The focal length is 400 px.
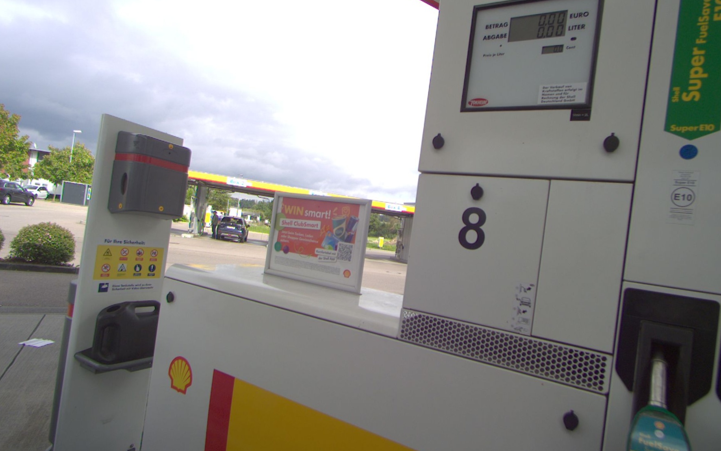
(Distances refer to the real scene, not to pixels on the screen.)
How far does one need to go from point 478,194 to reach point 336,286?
73.6 ft

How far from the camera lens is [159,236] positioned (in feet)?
7.26

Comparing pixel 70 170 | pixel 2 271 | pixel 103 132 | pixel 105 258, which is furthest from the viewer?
pixel 70 170

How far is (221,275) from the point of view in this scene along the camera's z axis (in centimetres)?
1186

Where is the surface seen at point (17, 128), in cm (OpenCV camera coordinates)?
(-2853, -773, 3412)

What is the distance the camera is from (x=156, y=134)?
85.2 inches

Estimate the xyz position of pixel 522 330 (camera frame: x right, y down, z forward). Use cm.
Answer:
(365, 226, 888)

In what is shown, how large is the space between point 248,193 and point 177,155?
84.3 feet

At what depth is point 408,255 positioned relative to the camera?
28.3 meters

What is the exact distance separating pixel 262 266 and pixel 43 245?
7798 millimetres

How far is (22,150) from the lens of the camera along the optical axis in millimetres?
35214

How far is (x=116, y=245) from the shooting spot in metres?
15.4

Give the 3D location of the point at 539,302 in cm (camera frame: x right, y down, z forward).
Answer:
(727, 302, 1604)

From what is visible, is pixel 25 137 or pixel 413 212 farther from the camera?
pixel 25 137

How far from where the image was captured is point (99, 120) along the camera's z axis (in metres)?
1.95

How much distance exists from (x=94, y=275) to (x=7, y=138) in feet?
115

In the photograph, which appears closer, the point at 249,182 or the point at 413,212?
the point at 249,182

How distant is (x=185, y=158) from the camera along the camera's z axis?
2.06 metres

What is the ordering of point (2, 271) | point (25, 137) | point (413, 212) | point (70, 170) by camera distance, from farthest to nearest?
point (70, 170) → point (25, 137) → point (413, 212) → point (2, 271)

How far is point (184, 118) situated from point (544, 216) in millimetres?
25234

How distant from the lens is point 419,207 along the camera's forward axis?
27016 millimetres

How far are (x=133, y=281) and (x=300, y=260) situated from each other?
37.5 ft

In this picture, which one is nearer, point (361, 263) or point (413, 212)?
point (361, 263)
